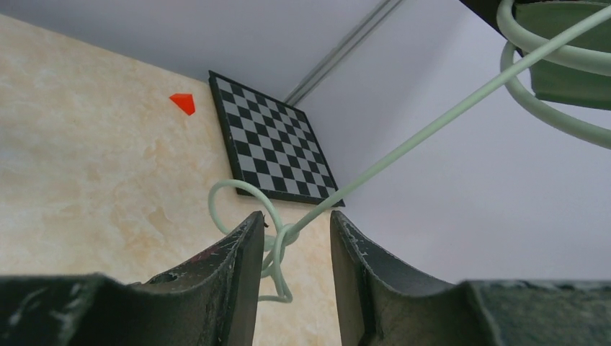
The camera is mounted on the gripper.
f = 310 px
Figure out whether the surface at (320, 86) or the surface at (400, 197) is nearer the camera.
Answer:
The surface at (400, 197)
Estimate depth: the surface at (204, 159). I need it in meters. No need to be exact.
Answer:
0.55 meters
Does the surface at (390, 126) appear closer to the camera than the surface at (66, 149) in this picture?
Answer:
No
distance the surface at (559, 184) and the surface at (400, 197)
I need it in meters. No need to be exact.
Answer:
0.29 meters
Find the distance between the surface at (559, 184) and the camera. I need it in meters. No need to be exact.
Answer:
0.54 meters
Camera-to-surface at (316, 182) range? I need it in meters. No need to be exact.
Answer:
0.74 meters
